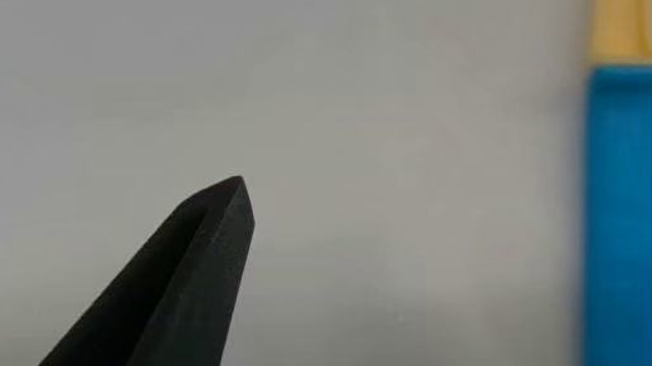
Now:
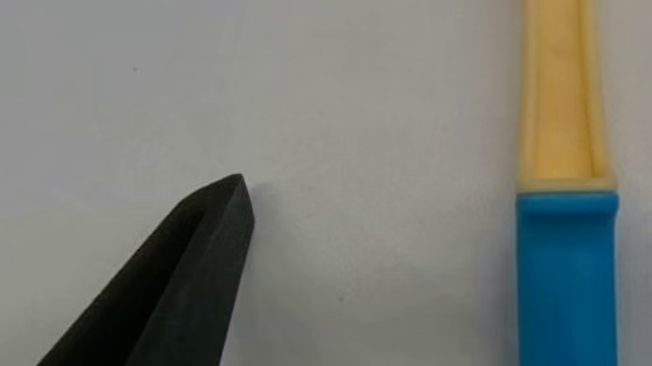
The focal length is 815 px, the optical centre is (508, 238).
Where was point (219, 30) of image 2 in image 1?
out of view
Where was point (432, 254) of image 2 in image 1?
[517, 121]
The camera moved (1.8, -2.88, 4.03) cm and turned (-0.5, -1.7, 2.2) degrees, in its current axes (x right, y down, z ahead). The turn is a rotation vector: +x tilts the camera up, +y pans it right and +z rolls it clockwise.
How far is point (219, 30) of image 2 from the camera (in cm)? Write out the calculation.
Match in image 1: out of view, so can't triangulate
Depth by eye ~ 13.2 cm
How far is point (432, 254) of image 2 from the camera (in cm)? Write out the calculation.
Match in image 1: (517, 121)
Lens distortion: small
With the camera's turn undone = (517, 121) rotated by (0.5, 1.7, -2.2) degrees = (537, 113)
Disparity in y = 113 - 254 = -141 px
Pixels from centre = 113 - 238 = -125 px
Depth = (focal length * move down - pixels from centre * move ahead) / disparity = (815 * (-2.88) - (-125) * 4.03) / (-141) = (-2347.2 - (-503.75)) / (-141) = -1843.45 / (-141) = 13.1 cm
